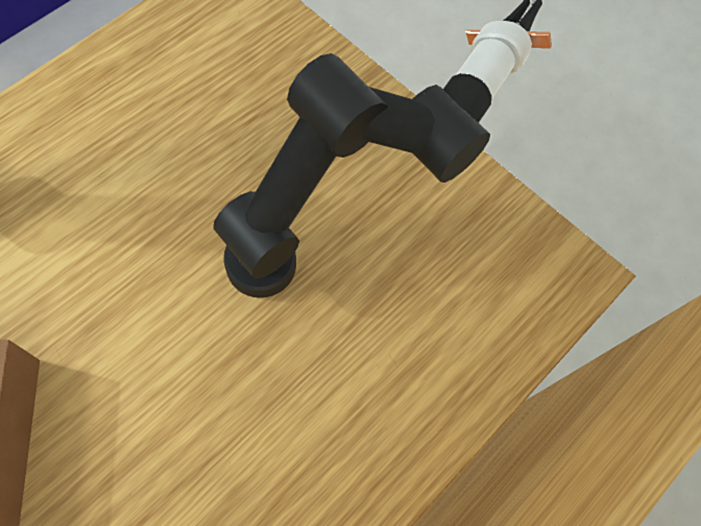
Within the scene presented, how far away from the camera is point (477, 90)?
0.71 m

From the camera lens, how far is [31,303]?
2.732ft

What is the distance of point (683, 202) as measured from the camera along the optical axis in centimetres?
195.3

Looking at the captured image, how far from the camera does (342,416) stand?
804 mm

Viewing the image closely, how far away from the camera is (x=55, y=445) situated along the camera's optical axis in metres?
0.77

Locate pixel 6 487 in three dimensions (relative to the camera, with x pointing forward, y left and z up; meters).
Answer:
(0.701, 0.381, -0.249)

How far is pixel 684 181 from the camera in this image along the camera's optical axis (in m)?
1.98

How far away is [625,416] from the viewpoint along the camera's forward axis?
683 millimetres

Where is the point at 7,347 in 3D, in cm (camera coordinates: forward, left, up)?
(71.5, 38.8, -9.5)

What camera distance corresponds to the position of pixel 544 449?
0.90 m

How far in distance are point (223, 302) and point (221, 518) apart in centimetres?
26.8

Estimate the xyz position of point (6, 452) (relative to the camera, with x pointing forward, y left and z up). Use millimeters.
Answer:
(703, 383, -211)

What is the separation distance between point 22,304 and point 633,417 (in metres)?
0.74

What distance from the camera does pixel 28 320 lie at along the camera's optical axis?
0.82m

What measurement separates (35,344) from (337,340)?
15.25 inches
